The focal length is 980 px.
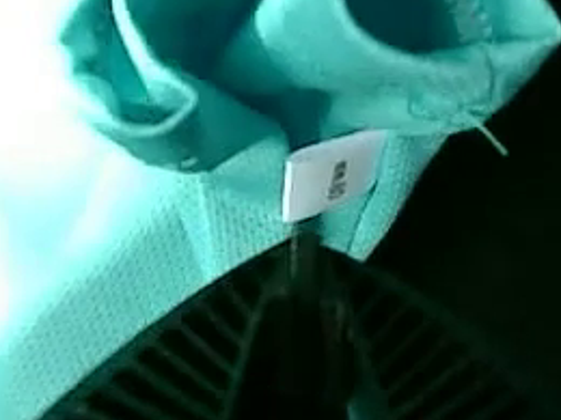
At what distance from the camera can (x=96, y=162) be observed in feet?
0.566

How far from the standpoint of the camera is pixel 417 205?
19.3cm

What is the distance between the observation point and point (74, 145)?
0.570 feet

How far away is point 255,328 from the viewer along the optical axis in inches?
4.52

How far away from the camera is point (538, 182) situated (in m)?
0.187

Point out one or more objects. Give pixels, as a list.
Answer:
- small white tag [333, 177]

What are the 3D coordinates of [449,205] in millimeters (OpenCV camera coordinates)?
(33, -1, 192)

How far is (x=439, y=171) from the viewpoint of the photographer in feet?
0.618

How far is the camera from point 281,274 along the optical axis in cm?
12.7

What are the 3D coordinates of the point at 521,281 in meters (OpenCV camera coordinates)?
(0.049, 0.015, 0.198)

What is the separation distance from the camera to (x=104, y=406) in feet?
0.337
